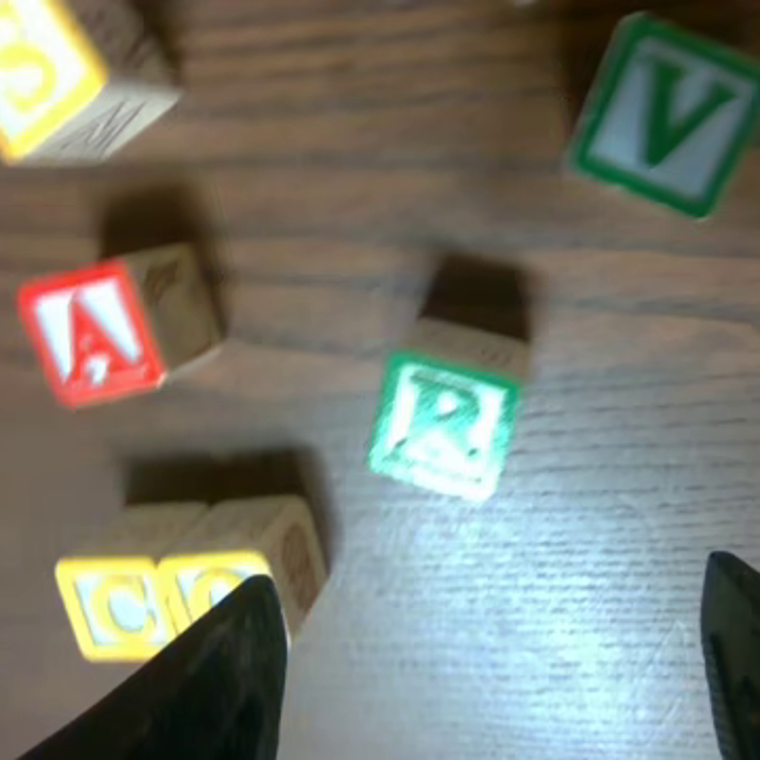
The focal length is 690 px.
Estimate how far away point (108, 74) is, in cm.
14.0
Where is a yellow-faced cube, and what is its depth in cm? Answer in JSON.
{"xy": [112, 592], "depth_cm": 17.7}
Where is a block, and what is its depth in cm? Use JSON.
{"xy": [680, 96], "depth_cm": 12.5}
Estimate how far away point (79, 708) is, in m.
0.232
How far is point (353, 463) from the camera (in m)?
0.190
